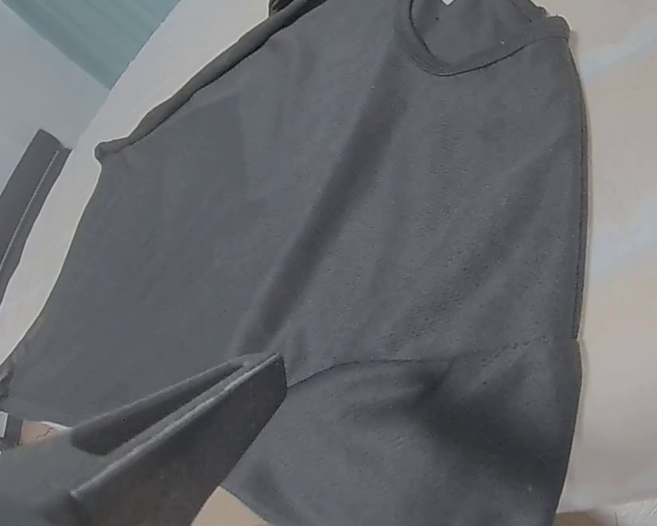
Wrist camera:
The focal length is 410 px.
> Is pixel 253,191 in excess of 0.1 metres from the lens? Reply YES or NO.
YES
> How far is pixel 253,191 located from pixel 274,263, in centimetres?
around 6.9 centimetres
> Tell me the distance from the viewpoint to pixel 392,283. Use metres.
around 0.154 metres
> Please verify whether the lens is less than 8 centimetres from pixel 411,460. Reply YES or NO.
NO
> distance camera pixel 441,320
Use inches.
around 5.2 inches
